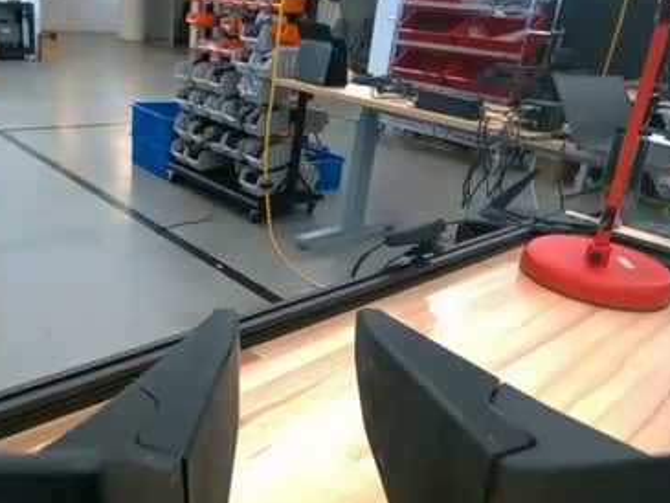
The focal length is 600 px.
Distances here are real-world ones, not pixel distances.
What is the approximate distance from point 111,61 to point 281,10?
12.794 ft

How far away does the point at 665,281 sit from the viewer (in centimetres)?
65.2

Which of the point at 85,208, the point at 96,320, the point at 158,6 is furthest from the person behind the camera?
the point at 158,6

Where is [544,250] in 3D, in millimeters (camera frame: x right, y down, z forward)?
(227, -2, 697)

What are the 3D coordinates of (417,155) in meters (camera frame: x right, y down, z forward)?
(0.658, -0.799, 5.036)

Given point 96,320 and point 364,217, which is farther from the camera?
point 364,217

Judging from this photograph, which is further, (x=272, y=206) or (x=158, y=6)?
(x=158, y=6)

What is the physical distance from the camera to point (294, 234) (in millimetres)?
3197

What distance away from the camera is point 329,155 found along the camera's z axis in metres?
3.621

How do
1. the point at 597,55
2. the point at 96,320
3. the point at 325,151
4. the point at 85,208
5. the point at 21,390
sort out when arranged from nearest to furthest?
1. the point at 21,390
2. the point at 96,320
3. the point at 85,208
4. the point at 325,151
5. the point at 597,55

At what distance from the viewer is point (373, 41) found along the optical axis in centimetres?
551.0

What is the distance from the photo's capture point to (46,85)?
5510 mm

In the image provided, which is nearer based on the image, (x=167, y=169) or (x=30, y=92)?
(x=167, y=169)

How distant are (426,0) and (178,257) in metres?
3.645

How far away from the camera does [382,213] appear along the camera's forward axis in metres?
3.619

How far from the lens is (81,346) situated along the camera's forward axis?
1.915m

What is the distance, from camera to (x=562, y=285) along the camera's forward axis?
650 mm

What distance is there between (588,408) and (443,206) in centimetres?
350.0

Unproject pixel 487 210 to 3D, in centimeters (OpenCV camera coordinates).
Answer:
(35.8, -10.1, 149.5)

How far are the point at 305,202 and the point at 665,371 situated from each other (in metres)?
3.131

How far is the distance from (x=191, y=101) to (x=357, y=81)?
1.104 m

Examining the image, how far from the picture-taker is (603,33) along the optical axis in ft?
15.001

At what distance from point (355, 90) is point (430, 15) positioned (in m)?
3.003
